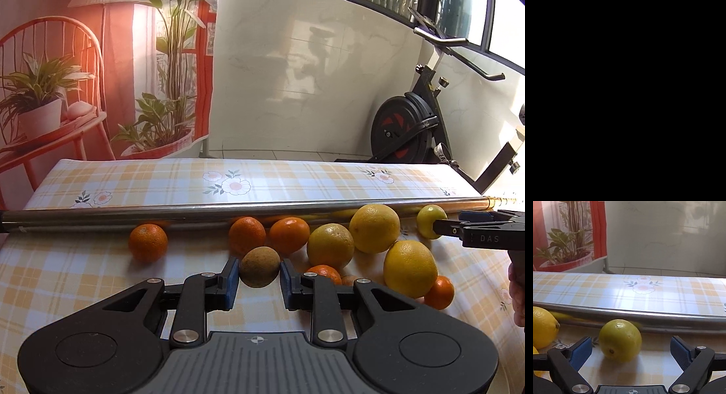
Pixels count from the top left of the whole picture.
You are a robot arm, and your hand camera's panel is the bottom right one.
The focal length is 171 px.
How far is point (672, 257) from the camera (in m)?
1.30
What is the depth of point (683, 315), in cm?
20.6
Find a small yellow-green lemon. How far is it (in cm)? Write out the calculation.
Location: (620, 340)
Opposite edges: (599, 332), (641, 348)
Span in the image = √((641 − 599)² + (348 − 332)²) = 45 px
Real span ≈ 4.7 cm
Distance from the camera = focal length × real span ÷ span in the image = 171 × 4.7 ÷ 45 = 17.9 cm
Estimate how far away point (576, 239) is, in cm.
93.1
